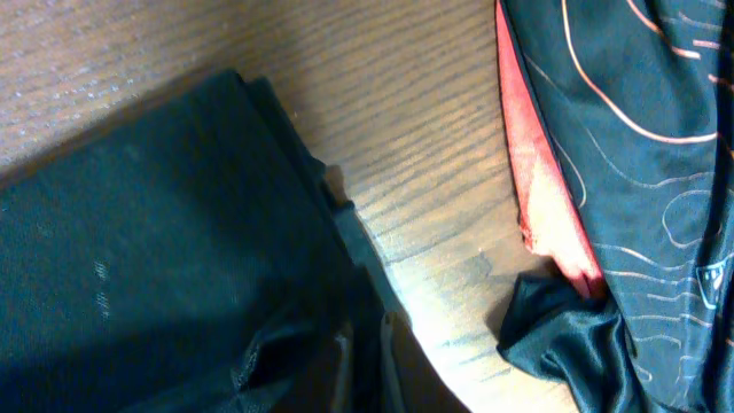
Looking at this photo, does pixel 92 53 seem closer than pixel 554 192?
Yes

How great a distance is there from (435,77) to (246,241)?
10.3cm

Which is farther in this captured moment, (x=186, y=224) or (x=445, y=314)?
(x=445, y=314)

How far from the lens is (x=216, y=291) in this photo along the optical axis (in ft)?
0.513

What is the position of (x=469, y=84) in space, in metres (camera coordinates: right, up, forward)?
(0.045, 0.051, 0.157)

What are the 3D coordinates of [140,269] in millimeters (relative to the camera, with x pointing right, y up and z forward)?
(-89, -26, 147)

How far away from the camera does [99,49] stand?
0.122m

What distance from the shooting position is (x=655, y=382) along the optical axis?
0.205 m

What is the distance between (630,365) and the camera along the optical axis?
20.5 cm

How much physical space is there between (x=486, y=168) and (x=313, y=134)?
81 mm

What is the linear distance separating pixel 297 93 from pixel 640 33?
0.141m

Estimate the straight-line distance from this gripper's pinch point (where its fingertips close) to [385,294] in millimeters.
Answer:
82

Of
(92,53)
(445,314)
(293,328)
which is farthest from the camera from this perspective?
(445,314)

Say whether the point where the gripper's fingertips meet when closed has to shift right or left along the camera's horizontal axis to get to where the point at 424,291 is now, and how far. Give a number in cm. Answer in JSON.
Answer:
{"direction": "right", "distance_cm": 3.0}

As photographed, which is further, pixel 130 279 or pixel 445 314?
pixel 445 314

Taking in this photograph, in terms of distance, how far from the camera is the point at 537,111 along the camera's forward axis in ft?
0.523

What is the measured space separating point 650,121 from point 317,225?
5.85 inches

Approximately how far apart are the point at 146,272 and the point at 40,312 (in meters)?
0.040

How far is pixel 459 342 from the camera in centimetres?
19.8

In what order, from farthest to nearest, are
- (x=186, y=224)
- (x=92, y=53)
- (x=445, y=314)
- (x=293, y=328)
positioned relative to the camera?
(x=445, y=314) > (x=293, y=328) > (x=186, y=224) > (x=92, y=53)

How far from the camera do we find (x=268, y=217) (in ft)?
0.501

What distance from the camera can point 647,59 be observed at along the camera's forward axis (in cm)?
15.3

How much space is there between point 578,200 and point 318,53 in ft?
0.422

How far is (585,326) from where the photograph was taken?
0.662 feet

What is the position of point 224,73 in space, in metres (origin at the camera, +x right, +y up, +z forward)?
(-0.050, 0.047, 0.133)

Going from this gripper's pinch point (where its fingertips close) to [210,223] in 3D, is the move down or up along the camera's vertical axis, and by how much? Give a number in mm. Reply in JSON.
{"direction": "up", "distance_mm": 28}

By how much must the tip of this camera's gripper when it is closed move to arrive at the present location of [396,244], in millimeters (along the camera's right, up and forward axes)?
(15, 16, 77)
